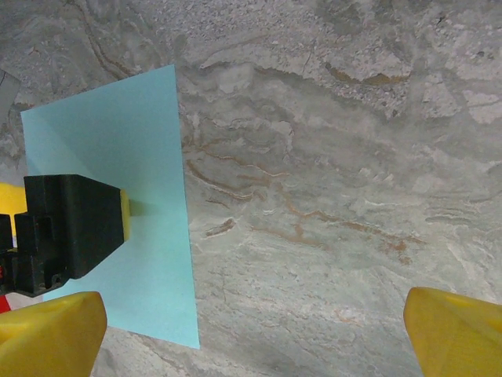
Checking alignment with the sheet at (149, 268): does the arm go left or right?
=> left
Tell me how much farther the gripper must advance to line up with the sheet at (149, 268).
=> 11.4 centimeters
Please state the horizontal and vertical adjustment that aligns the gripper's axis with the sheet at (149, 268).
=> 7.8 centimeters left / 8.0 centimeters down
